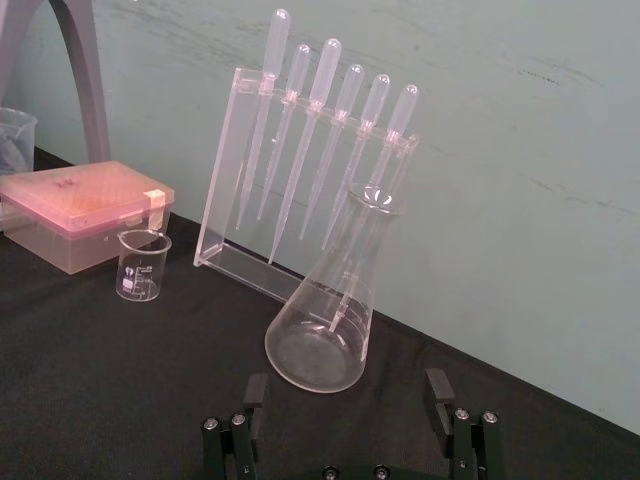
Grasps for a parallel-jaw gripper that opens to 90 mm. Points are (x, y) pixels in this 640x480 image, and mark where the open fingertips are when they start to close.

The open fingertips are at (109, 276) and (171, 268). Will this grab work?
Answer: Yes

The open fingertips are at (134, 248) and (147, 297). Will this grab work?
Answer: Yes

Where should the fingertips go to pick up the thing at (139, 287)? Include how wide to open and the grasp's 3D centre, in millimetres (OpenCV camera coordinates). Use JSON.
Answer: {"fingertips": [[100, 267], [179, 274]], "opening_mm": 61, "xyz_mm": [-152, 21, 326]}

